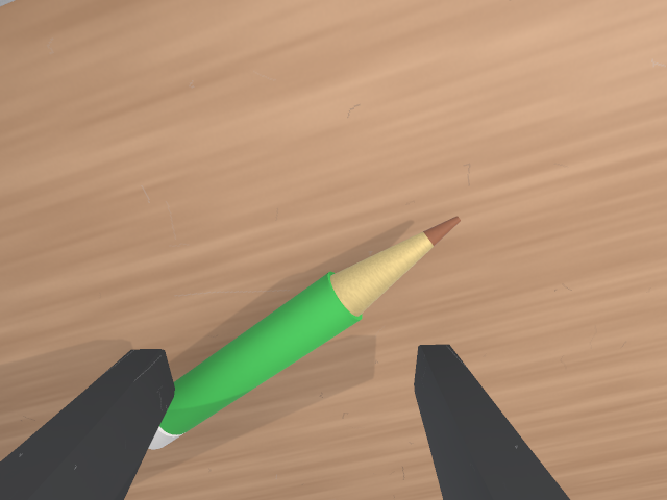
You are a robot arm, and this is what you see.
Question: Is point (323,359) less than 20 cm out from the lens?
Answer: yes

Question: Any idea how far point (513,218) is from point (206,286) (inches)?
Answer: ~3.0 in

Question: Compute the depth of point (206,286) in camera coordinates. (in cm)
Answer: ~8.1 cm

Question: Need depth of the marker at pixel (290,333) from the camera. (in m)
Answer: ~0.071 m

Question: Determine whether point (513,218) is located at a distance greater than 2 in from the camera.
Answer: yes

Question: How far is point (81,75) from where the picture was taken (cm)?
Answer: ~6.2 cm

